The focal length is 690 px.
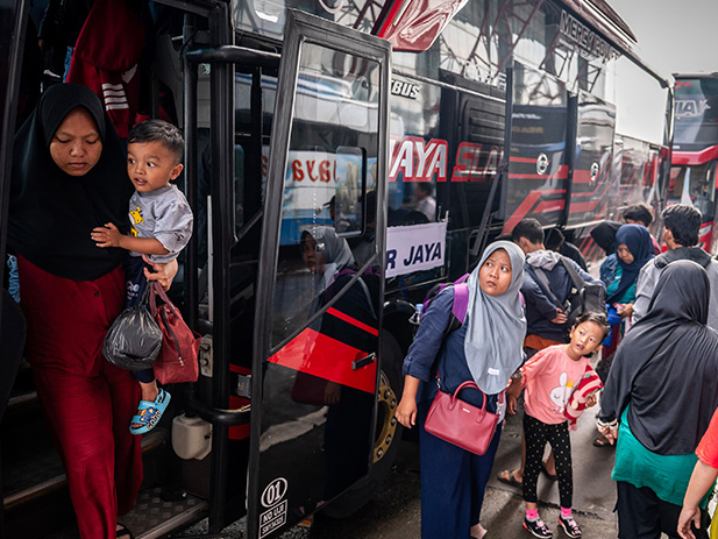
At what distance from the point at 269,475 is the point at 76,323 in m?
0.97

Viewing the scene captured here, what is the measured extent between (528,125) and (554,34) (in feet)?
3.02

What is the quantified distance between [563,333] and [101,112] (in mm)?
3147

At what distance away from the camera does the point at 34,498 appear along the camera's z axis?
2674 mm

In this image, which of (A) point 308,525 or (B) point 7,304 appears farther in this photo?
(A) point 308,525

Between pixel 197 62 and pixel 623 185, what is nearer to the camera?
pixel 197 62

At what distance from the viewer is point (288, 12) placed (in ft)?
8.00

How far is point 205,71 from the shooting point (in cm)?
272

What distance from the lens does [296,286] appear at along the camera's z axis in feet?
9.38

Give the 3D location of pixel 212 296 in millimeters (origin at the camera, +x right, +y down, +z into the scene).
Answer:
(-586, 108, 2759)

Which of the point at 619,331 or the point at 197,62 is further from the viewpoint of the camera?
the point at 619,331

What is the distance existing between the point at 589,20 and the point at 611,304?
2.92 meters

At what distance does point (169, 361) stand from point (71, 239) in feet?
1.84

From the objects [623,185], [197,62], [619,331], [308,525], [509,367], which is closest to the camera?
[197,62]

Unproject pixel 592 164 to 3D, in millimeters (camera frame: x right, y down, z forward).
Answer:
(2423, -1082, 7136)

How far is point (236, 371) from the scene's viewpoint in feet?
9.44

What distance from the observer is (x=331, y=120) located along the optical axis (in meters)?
2.95

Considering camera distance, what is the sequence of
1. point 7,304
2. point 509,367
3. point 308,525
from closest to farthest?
point 7,304, point 509,367, point 308,525

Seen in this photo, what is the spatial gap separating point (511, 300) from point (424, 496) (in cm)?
106

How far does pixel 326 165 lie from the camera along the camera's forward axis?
9.80ft

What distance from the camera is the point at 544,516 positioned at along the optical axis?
3.96 metres

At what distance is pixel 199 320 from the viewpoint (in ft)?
9.36

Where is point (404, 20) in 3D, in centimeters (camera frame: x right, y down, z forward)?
(24, -131, 368)
